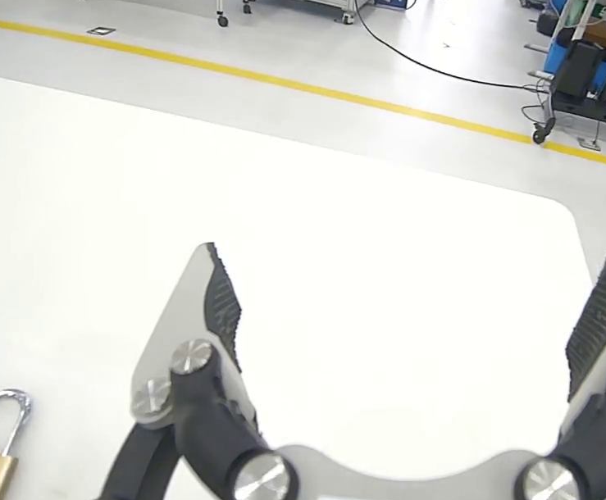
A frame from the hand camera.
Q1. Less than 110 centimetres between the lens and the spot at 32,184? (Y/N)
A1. Y

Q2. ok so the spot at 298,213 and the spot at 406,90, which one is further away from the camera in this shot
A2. the spot at 406,90

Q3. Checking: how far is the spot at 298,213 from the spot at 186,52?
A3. 226.8 centimetres

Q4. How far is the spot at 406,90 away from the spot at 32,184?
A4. 209.4 centimetres

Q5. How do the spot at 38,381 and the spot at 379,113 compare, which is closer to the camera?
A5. the spot at 38,381

